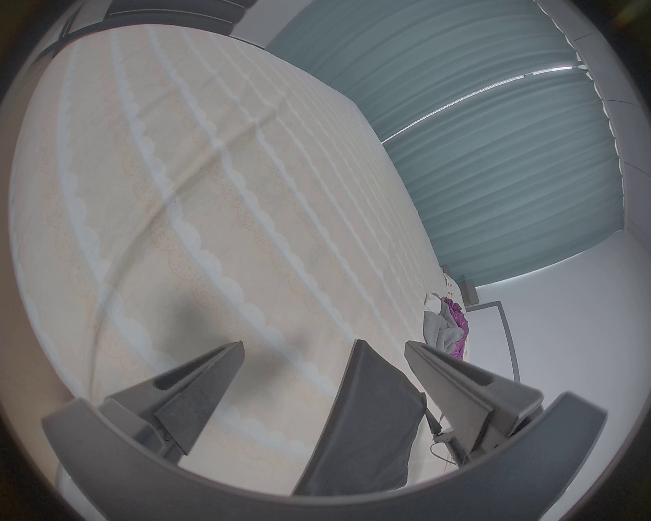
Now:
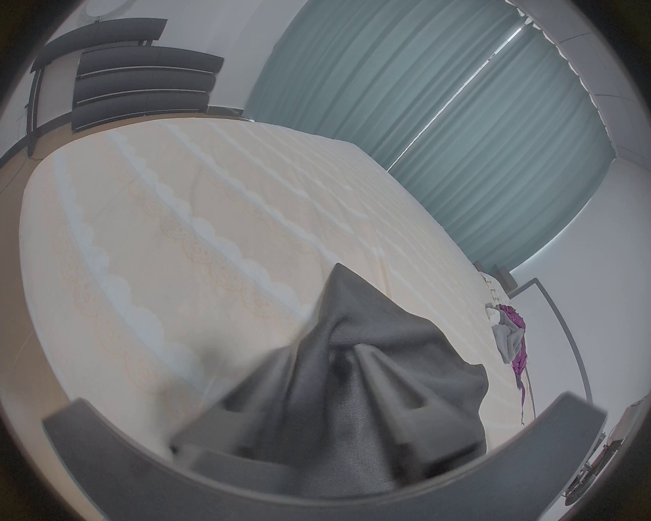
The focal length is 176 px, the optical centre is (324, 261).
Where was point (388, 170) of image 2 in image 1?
[383, 141]
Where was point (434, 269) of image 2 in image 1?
[354, 199]
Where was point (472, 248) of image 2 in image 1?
[445, 249]
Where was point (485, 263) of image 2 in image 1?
[454, 269]
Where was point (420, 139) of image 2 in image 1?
[426, 122]
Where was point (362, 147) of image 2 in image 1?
[366, 111]
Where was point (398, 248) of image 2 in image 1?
[302, 146]
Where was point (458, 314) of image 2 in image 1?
[364, 252]
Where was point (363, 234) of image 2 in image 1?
[254, 111]
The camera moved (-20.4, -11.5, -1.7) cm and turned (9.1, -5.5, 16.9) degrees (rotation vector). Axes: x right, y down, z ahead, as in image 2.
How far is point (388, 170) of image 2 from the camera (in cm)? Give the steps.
In image 1: (383, 141)
Lens distortion: too large to triangulate
Estimated depth ≈ 137.9 cm
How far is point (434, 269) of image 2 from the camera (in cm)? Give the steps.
In image 1: (354, 199)
Lens distortion: too large to triangulate
Estimated depth ≈ 39.6 cm
